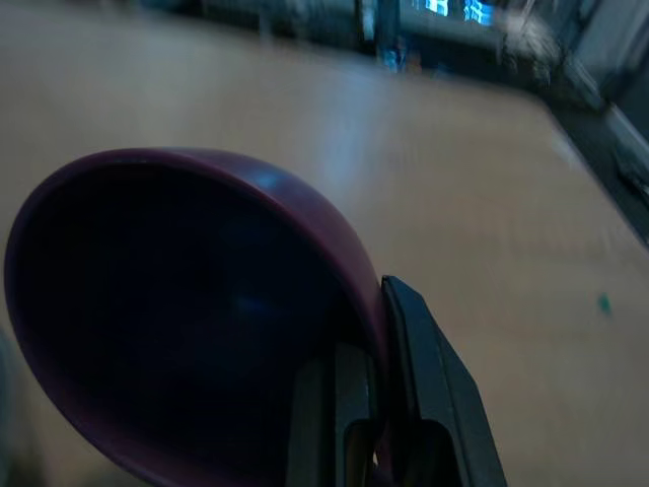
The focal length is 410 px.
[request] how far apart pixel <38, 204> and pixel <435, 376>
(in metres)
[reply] 0.080 metres.
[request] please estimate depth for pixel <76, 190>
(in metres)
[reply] 0.081 metres.
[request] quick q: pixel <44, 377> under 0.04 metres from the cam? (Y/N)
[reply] N.
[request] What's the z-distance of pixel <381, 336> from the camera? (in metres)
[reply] 0.077 metres.
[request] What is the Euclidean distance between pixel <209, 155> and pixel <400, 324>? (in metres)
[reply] 0.047 metres.
